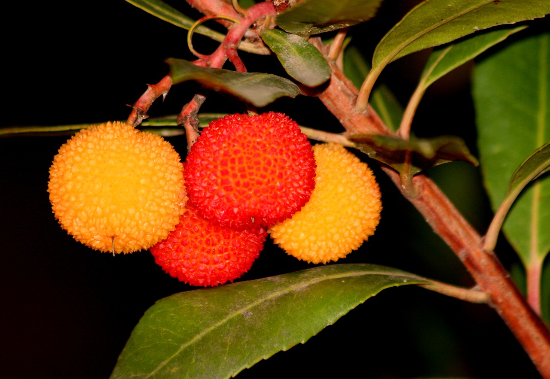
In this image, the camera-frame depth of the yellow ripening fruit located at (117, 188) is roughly 10.6 centimeters.
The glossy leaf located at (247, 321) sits 11.5 centimeters from the camera.
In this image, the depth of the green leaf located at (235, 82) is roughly 9.5 centimeters.
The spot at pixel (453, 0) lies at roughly 10.9 centimeters from the camera.
